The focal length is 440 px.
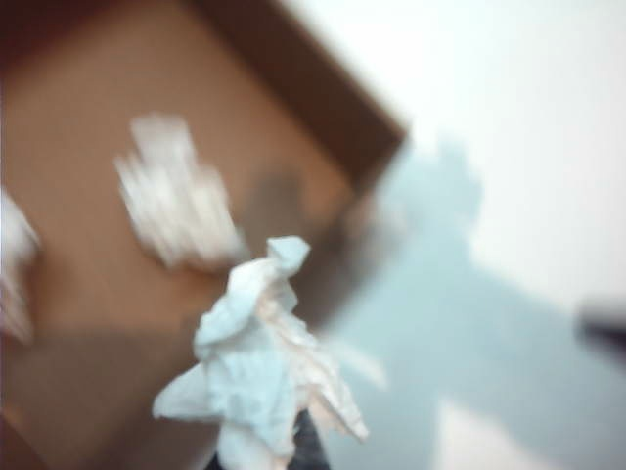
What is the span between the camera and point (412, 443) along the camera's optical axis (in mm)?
212

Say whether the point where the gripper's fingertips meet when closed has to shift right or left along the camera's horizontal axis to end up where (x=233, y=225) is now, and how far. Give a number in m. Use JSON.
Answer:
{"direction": "left", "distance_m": 0.032}

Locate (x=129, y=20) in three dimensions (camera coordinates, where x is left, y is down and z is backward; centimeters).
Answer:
(10.6, -11.9, -24.6)

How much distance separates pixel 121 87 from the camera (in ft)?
0.772

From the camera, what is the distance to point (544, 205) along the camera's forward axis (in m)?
0.260

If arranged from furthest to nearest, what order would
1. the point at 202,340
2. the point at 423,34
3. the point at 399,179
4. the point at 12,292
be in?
the point at 423,34
the point at 399,179
the point at 12,292
the point at 202,340

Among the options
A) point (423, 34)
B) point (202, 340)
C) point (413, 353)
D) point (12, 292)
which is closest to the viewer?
point (202, 340)

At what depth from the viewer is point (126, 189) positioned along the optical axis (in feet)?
0.595

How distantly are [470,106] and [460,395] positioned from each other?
0.547 feet

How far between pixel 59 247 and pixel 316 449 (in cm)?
18.1

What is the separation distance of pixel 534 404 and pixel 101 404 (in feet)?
0.676

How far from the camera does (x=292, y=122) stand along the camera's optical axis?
0.807 ft

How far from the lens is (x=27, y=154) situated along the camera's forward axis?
219mm

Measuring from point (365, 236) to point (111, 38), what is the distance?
17.4 centimetres

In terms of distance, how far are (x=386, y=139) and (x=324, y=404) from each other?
0.126 m

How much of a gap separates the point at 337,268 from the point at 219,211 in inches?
2.67

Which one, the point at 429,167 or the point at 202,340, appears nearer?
the point at 202,340

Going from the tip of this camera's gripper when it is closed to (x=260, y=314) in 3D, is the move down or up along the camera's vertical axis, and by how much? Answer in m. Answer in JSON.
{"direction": "up", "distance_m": 0.021}

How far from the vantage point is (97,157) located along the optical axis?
0.223 m

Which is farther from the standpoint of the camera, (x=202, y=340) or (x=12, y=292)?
(x=12, y=292)

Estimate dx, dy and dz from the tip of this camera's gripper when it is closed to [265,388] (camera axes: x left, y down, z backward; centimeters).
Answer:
(0.1, -1.0, 1.2)

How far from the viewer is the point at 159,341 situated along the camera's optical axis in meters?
0.205

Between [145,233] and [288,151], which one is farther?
[288,151]

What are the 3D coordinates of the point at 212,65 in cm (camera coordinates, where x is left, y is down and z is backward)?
(6.0, -9.5, -24.7)

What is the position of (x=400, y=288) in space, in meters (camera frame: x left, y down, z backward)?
(-0.042, 0.027, -0.233)

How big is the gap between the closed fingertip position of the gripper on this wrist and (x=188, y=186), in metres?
0.126

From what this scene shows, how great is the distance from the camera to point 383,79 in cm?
26.6
